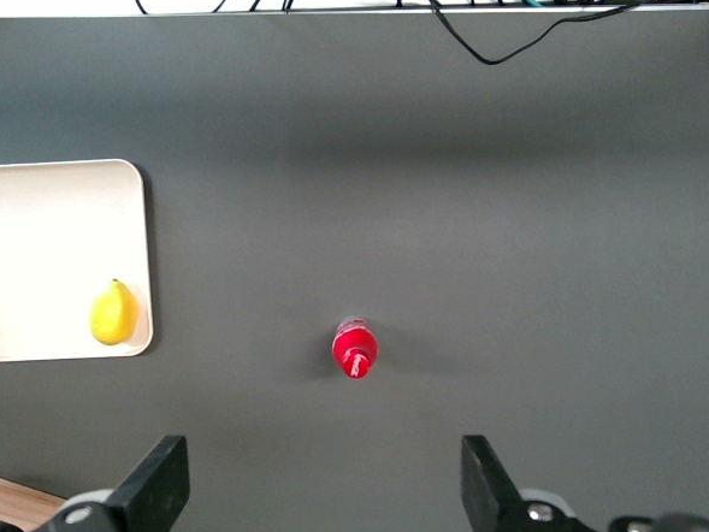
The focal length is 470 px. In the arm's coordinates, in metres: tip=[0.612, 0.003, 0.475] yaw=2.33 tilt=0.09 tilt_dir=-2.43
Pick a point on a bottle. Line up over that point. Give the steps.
Bottle: pixel (355, 344)
Going straight down, the gripper lands at: (342, 311)
Error right in the image ≈ 0.015 m
Error up in the image ≈ -0.020 m
Image right, in the arm's axes = (cos(yaw), sin(yaw)) = (cos(2.33), sin(2.33)) = (-0.688, 0.725)
Image up, in the arm's axes = (-sin(yaw), cos(yaw)) = (-0.725, -0.688)
Move = error right · image right + error up · image up = 0.015 · (-0.688, 0.725) + (-0.020) · (-0.725, -0.688) = (0.004, 0.025) m
Goal = tip + move = (0.612, 0.003) + (0.004, 0.025) = (0.616, 0.028) m
Distance to move = √(0.004² + 0.025²) = 0.025 m
Already lined up (within 0.02 m)? 0.025 ≥ 0.02, so no
